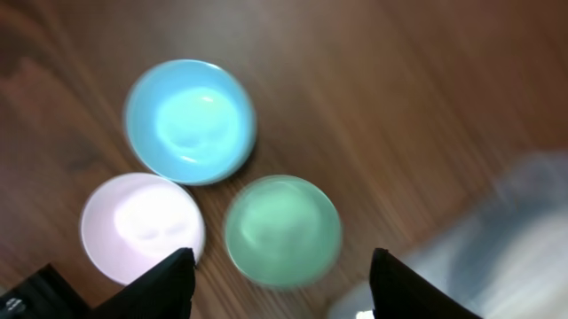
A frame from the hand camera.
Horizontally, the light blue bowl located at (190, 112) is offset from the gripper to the left.
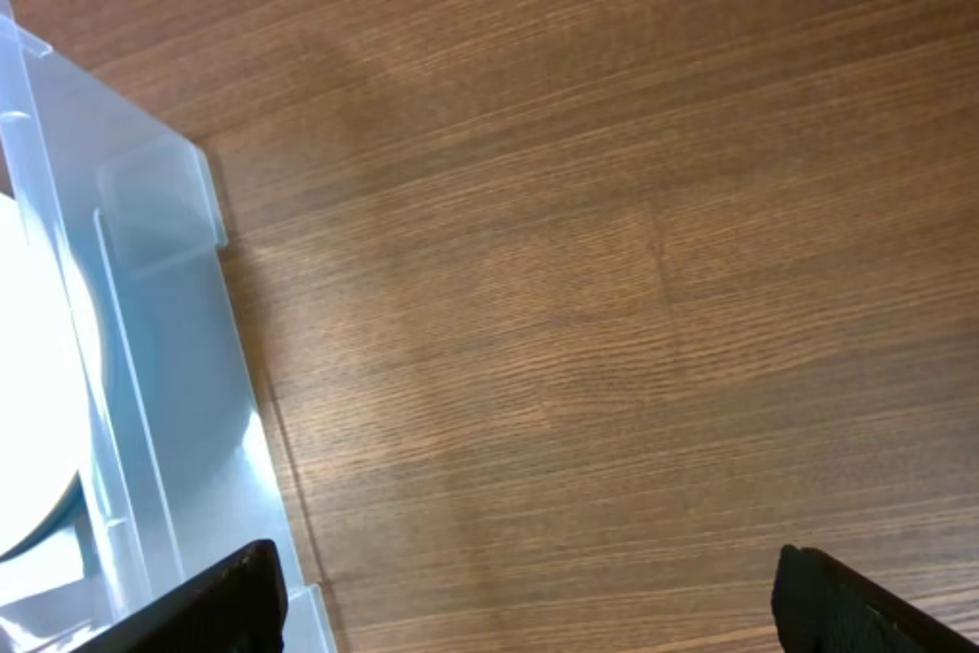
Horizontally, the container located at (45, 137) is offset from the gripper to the left.
